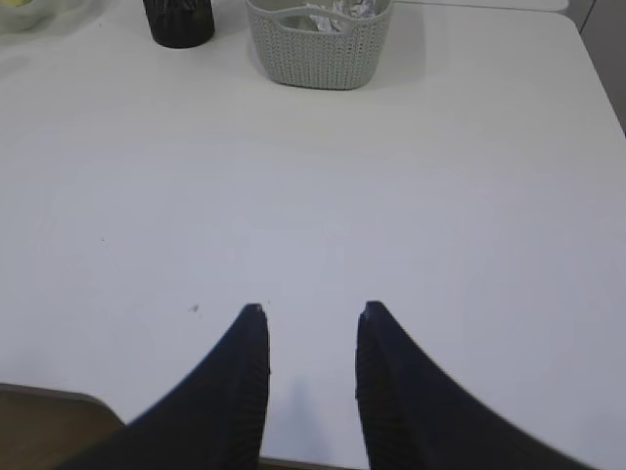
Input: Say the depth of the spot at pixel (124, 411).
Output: about 32.4 cm
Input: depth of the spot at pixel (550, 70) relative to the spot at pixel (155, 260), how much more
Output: about 17.0 cm
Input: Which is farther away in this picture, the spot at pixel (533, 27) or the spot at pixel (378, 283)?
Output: the spot at pixel (533, 27)
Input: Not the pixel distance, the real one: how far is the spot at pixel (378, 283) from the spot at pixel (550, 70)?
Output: about 36.8 cm
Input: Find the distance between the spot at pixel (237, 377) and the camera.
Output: about 8.3 cm
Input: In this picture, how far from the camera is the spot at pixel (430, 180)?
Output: about 46.0 cm
